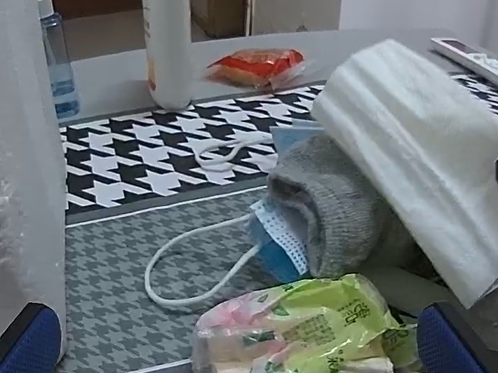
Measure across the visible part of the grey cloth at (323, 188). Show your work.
Real span ≈ 6.3 cm
Opposite edges: (298, 144), (365, 262)
Apparent span = √((365 − 298)² + (262 − 144)²) = 136 px
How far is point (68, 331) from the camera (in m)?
0.180
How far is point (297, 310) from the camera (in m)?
0.159
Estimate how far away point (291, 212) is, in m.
0.198
